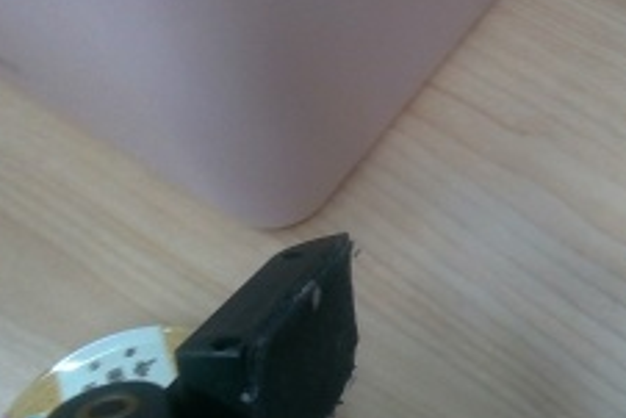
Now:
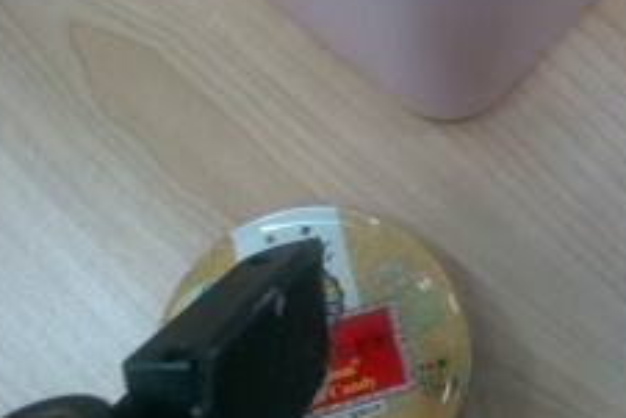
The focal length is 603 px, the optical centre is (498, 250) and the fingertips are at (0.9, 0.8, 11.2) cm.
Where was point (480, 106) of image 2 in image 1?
[309, 210]
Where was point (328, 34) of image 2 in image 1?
[156, 165]
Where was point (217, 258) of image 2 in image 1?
[39, 393]
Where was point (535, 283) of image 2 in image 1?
[374, 368]
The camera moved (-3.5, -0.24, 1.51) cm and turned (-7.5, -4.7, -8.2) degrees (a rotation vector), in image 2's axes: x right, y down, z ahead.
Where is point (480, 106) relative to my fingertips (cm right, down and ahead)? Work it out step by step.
Same point in image 1: (309, 210)
Lens distortion: small
Corrected for the turn = (309, 210) rotated by (7.5, 4.7, 8.2) degrees = (372, 108)
Disparity in x = 372 - 480 = -108 px
Pixels from centre = 372 - 498 = -126 px
Depth = (focal length · move right - pixels from centre · move ahead) / disparity = (603 · (-3.5) - (-126) · 1.51) / (-108) = (-2110.5 - (-190.26)) / (-108) = -1920.24 / (-108) = 17.8 cm
Right of the camera = (x - centre x) · depth / focal length = (480 - 498) · 17.8 / 603 = -0.5 cm
Down from the camera = (y - centre y) · depth / focal length = (106 - 250) · 17.8 / 603 = -4.3 cm
Offset = (right, down, depth) - fingertips = (-0.5, -4.3, 17.8) - (0.9, 0.8, 11.2) = (-1.4, -5.1, 6.6) cm
If I closed now, would that point be between the fingertips? no
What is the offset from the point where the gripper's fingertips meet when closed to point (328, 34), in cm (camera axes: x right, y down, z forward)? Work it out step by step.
Same point in image 1: (156, 165)
Lens distortion: small
Corrected for the turn = (156, 165) rotated by (7.5, 4.7, 8.2) degrees = (230, 43)
Disparity in x = 230 - 328 = -98 px
Pixels from centre = 230 - 498 = -268 px
Depth = (focal length · move right - pixels from centre · move ahead) / disparity = (603 · (-3.5) - (-268) · 1.51) / (-98) = (-2110.5 - (-404.68)) / (-98) = -1705.82 / (-98) = 17.4 cm
Right of the camera = (x - centre x) · depth / focal length = (328 - 498) · 17.4 / 603 = -4.9 cm
Down from the camera = (y - centre y) · depth / focal length = (34 - 250) · 17.4 / 603 = -6.2 cm
Offset = (right, down, depth) - fingertips = (-4.9, -6.2, 17.4) - (0.9, 0.8, 11.2) = (-5.8, -7.0, 6.2) cm
If I closed now, would that point be between the fingertips? no
